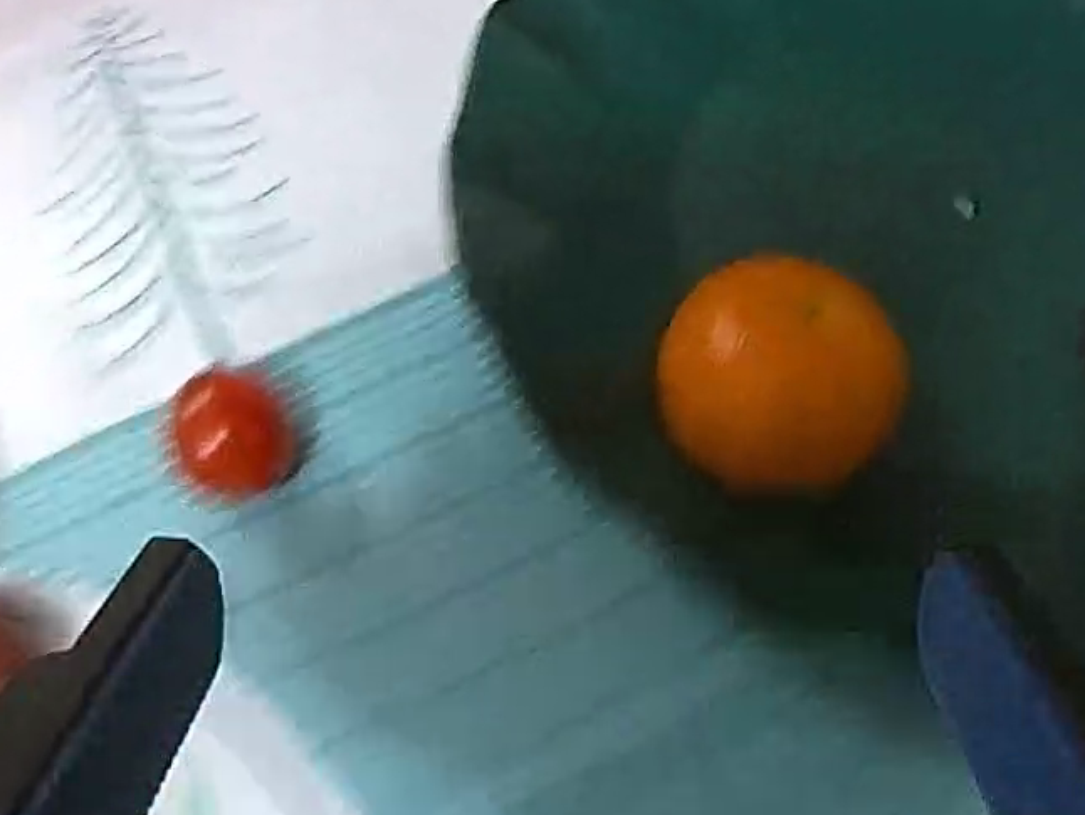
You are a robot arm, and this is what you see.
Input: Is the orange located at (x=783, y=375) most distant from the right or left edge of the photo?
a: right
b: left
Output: b: left
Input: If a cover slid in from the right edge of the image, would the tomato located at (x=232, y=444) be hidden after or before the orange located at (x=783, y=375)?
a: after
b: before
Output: a: after
